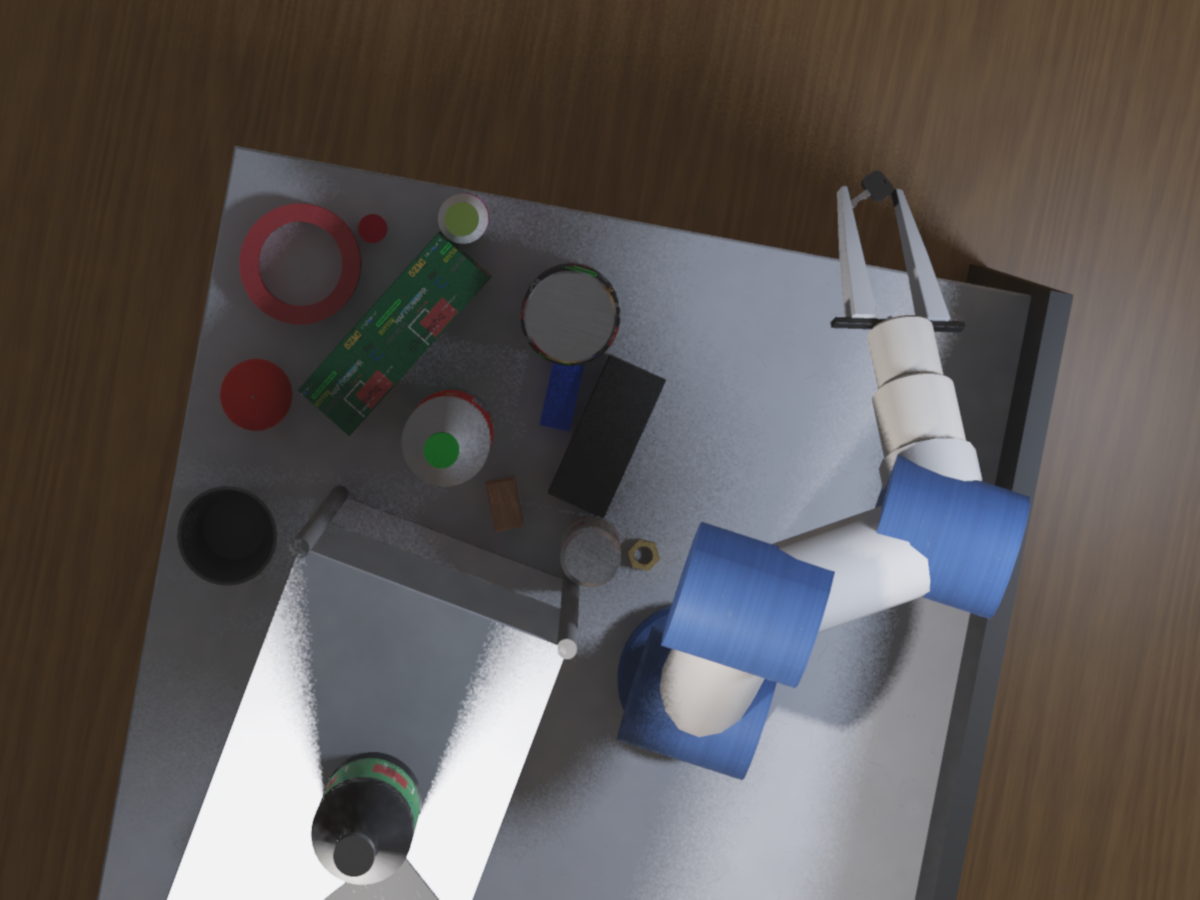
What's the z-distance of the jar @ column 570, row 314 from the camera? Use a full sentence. The distance between the lens and the jar @ column 570, row 314 is 4.24 m.
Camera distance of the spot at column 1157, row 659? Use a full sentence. Relative to the camera, the spot at column 1157, row 659 sits at a depth of 5.16 m.
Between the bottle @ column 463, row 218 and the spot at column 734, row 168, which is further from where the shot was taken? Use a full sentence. Given the spot at column 734, row 168 and the bottle @ column 463, row 218, the farther one from the lens is the spot at column 734, row 168.
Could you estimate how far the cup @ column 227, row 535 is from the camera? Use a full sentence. The depth of the cup @ column 227, row 535 is 4.38 m.
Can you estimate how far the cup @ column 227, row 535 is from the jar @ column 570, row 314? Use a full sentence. The 3D distance between the jar @ column 570, row 314 and the cup @ column 227, row 535 comes to 0.39 m.
